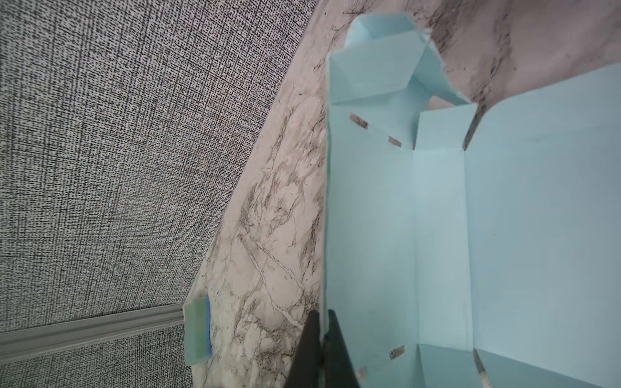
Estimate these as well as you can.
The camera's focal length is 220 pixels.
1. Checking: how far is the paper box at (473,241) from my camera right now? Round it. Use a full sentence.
The z-distance from the camera to the paper box at (473,241) is 16 centimeters.
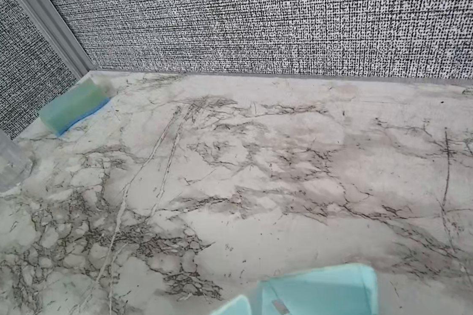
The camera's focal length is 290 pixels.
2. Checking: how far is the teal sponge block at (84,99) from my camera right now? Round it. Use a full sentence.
The z-distance from the camera to the teal sponge block at (84,99) is 52 centimeters.
